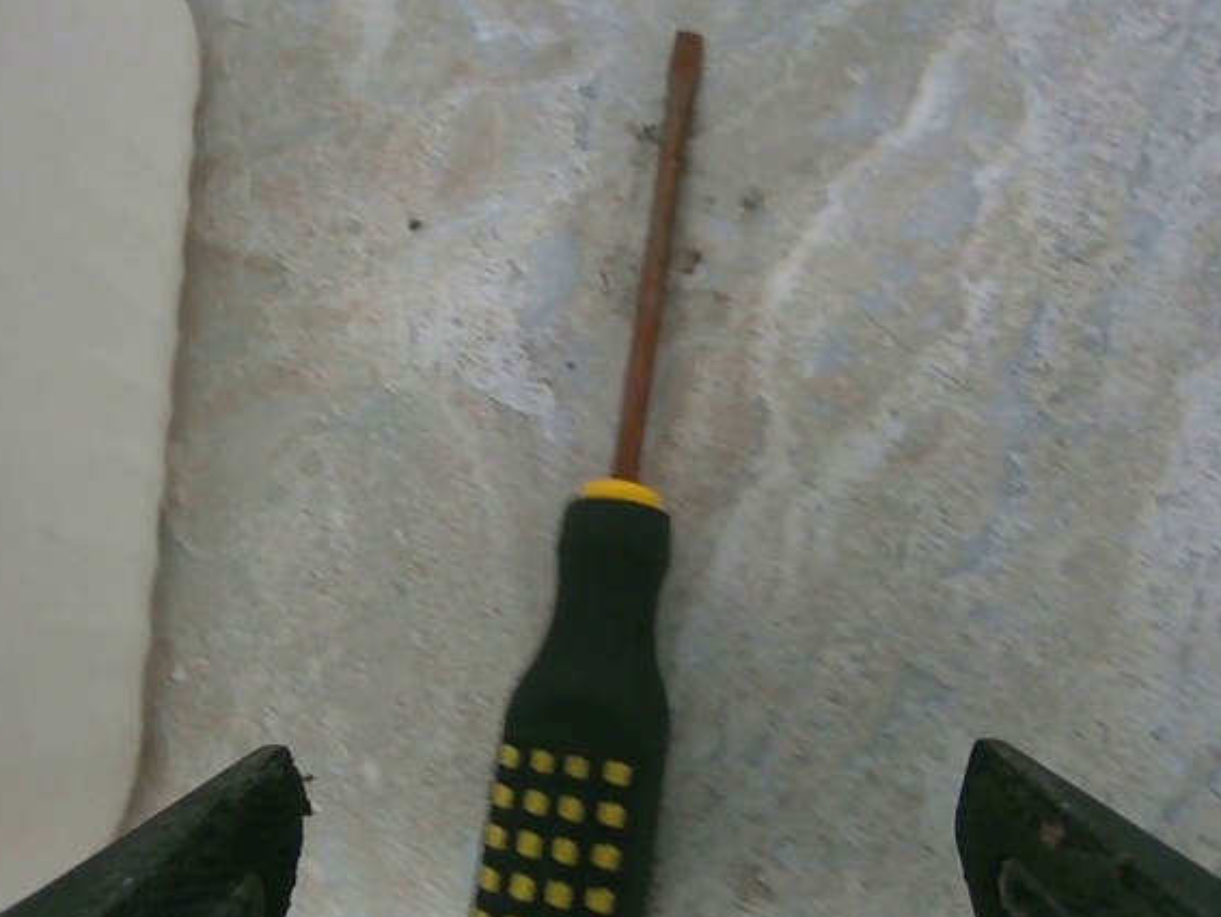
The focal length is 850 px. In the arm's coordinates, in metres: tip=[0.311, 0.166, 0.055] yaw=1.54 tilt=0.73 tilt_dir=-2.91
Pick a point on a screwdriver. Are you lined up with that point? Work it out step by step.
Screwdriver: at (587, 710)
Spot straight below the gripper: (677, 768)
Offset right in the picture ≈ -0.011 m
Offset up in the picture ≈ 0.008 m
Picture right, in the arm's axes = (cos(yaw), sin(yaw)) = (cos(1.54), sin(1.54)) = (0.031, 1.000)
Picture up, in the arm's axes = (-sin(yaw), cos(yaw)) = (-1.000, 0.031)
Move = offset right * picture right + offset up * picture up = -0.011 * (0.031, 1.000) + 0.008 * (-1.000, 0.031) = (-0.008, -0.011) m
New position = tip + move = (0.311, 0.166) + (-0.008, -0.011) = (0.303, 0.155) m
Distance to move = sqrt((-0.008)^2 + (-0.011)^2) = 0.014 m
Lined up (within 0.02 m)? 0.014 < 0.02, so yes
